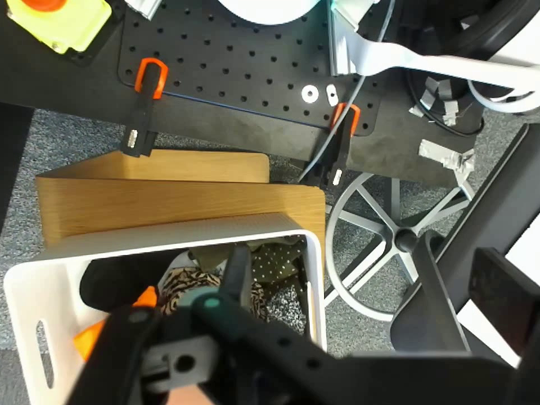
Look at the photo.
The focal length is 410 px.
For this photo, is the spot at pixel (243, 363) or the spot at pixel (151, 115) closer to the camera?
[a] the spot at pixel (151, 115)
[b] the spot at pixel (243, 363)
[b]

Has the spot at pixel (417, 179) got more than 0.4 metres of space between it and the camera?
[a] No
[b] Yes
[b]

is the spot at pixel (342, 228) further away than 1 metre from cam
[a] Yes
[b] No
[a]

Tell me which of the spot at pixel (44, 88) and the spot at pixel (258, 299) is more distant from the lens.
[a] the spot at pixel (44, 88)
[b] the spot at pixel (258, 299)
[b]

Looking at this photo, what's the depth of the spot at pixel (243, 210)?
[a] 1.877 metres
[b] 0.676 metres
[c] 0.406 metres
[d] 1.126 metres
[b]

What distance separates the spot at pixel (151, 115) from the spot at pixel (417, 179)?
[a] 0.519 metres
[b] 0.362 metres
[b]

